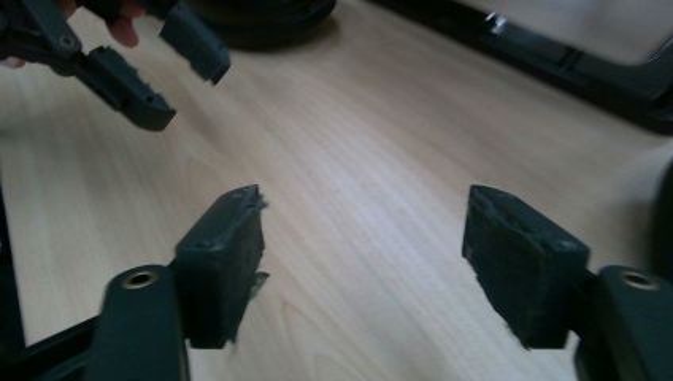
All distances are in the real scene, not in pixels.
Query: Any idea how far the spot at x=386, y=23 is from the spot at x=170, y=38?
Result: About 17.2 cm.
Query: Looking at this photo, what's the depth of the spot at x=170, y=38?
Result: 19.3 cm, roughly.
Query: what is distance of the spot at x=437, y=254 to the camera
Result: It's 17.7 cm away.
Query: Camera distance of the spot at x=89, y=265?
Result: Roughly 21.0 cm.
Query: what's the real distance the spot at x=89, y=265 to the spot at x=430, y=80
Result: It's about 25.3 cm.
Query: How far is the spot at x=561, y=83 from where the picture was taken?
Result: 21.4 cm or so.
